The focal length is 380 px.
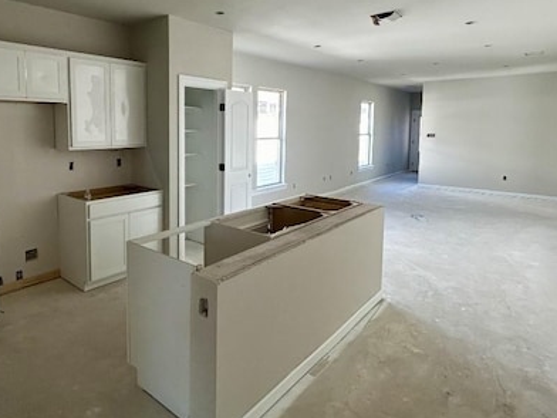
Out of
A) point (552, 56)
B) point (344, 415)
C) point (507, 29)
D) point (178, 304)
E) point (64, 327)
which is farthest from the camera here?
point (552, 56)

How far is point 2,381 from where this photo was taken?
225 cm

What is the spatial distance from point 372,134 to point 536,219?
4382 mm

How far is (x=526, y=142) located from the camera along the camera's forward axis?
363 inches

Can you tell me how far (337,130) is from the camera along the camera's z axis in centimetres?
877

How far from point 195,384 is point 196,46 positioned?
341 centimetres

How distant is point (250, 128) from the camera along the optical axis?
16.4ft

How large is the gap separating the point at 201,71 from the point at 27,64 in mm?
1827

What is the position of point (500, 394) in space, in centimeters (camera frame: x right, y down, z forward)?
(126, 106, 270)

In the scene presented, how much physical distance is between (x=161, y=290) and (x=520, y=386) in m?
2.29

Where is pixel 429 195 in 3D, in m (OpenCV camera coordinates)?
(3.23, -0.38, 9.28)

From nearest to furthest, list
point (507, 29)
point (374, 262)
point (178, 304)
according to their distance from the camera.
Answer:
point (178, 304)
point (374, 262)
point (507, 29)

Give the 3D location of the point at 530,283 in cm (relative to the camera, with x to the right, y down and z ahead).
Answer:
(246, 69, 452)

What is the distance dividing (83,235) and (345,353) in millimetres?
2439

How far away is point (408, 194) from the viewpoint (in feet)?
30.6

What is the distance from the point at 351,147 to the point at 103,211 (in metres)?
7.12

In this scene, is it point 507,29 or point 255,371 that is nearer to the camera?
point 255,371

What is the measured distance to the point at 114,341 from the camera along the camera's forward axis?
9.16 feet

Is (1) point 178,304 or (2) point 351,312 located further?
(2) point 351,312

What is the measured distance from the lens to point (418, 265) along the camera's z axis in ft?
15.8

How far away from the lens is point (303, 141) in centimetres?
761

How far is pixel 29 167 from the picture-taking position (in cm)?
330
